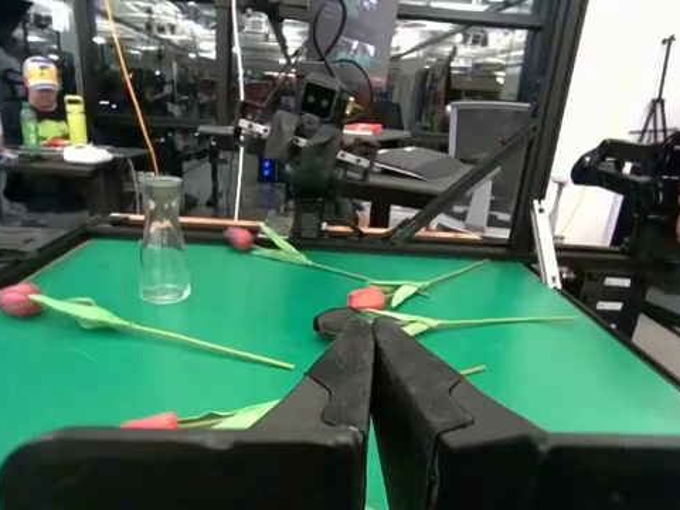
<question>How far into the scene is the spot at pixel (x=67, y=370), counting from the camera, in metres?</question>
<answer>Approximately 0.392m.</answer>
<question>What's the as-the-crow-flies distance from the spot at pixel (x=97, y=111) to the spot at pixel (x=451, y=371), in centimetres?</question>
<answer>Looks like 354.3cm.</answer>
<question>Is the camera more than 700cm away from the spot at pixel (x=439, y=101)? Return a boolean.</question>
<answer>false</answer>
